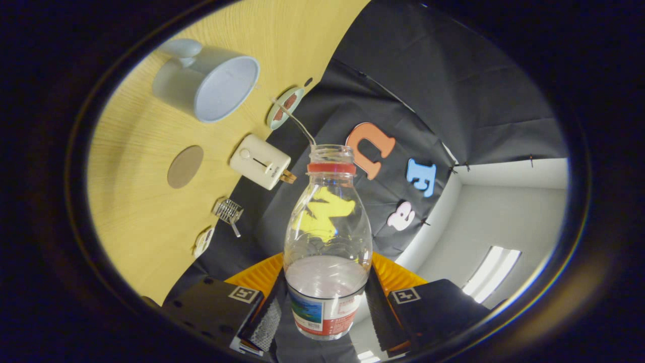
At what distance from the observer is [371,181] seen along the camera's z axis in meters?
0.966

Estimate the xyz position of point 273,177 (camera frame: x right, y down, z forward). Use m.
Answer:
(-0.146, -0.031, 0.434)

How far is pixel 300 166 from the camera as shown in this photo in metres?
0.802

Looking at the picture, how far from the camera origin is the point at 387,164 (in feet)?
3.205

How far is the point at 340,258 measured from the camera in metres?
0.082

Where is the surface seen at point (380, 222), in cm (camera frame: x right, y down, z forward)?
(37.0, 27.6, 107.3)

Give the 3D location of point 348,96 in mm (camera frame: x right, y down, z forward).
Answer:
(123, -584, 783)

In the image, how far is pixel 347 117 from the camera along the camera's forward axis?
81.8cm

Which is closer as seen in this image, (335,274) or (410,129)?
(335,274)

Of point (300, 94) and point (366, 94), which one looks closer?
point (300, 94)

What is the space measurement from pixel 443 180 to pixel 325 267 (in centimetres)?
153.7

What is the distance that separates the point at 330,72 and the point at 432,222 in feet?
5.266

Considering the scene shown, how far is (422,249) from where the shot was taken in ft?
4.474

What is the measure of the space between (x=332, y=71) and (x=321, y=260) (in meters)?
1.022

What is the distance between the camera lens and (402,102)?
871 millimetres

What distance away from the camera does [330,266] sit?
8.1cm

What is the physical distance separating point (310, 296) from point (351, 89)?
101.1 centimetres

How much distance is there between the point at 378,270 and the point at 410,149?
1.127 metres

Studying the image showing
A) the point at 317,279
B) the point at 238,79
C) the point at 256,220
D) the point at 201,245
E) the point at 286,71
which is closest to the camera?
the point at 317,279

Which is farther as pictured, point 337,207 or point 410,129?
point 410,129

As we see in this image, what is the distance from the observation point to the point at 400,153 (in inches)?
39.06

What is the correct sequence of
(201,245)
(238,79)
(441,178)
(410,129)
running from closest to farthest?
(238,79) < (201,245) < (410,129) < (441,178)

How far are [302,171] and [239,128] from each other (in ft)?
1.600
